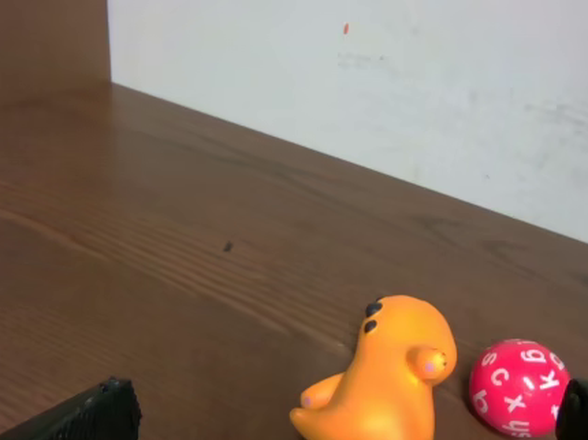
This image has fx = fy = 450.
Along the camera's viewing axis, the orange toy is twenty-two centimetres out.
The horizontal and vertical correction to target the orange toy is one centimetre to the right and ten centimetres down.
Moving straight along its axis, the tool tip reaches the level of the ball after fifteen centimetres.
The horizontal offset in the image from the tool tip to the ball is eleven centimetres to the right.
